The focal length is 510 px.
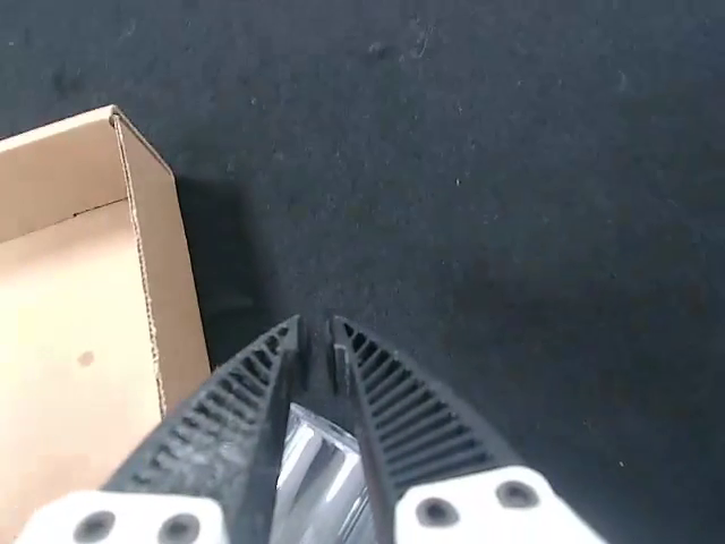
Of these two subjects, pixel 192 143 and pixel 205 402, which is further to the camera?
pixel 192 143

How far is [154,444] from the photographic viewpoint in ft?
0.294

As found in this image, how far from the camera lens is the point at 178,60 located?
26.9 cm

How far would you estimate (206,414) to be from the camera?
0.320 ft

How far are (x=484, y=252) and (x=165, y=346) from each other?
123 millimetres

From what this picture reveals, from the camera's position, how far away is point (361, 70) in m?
0.244

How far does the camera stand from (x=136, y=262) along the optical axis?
0.756 ft

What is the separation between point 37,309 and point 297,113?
147mm

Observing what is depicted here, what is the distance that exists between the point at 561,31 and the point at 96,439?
0.864 feet

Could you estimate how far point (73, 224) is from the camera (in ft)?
0.796

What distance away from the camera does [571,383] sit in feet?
0.600

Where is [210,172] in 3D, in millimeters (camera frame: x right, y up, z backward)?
(-68, 45, -242)

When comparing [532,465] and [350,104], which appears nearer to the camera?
[532,465]

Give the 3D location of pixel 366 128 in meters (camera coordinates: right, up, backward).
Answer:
(0.005, 0.063, -0.233)

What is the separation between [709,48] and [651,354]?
0.134 meters

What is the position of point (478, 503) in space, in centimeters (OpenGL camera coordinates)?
(1.8, -3.5, -7.7)

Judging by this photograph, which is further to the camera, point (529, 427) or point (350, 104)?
point (350, 104)

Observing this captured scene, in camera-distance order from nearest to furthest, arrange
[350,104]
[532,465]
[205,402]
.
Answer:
[205,402]
[532,465]
[350,104]

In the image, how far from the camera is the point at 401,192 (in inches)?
8.63

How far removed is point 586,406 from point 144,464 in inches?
5.90

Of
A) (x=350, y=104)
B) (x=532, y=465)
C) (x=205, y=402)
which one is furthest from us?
(x=350, y=104)

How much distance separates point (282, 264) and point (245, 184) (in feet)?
0.148

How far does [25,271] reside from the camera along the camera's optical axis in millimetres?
239
